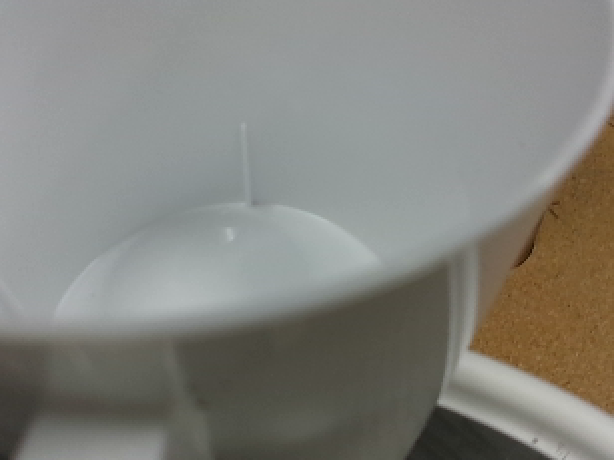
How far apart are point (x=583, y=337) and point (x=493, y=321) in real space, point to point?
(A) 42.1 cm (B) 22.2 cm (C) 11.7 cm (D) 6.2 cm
(D)
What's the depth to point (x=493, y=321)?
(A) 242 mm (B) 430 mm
(B)
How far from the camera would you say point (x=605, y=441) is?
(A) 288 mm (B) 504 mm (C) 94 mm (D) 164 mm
(D)
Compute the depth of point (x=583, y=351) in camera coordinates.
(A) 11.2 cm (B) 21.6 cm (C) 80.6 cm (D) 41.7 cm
(D)
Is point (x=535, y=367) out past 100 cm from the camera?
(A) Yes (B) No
(B)
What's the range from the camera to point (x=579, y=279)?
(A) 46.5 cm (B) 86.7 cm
(A)
